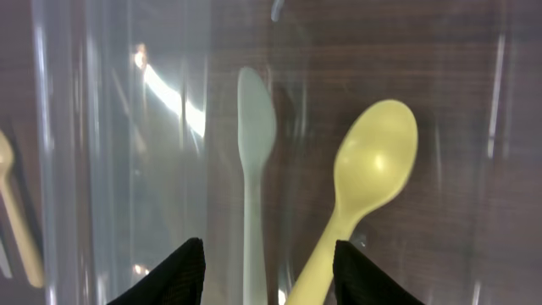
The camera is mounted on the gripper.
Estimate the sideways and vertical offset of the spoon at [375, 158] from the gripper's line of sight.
Right by 4.9 cm; up by 1.6 cm.
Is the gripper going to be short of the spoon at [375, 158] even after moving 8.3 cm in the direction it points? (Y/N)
N.
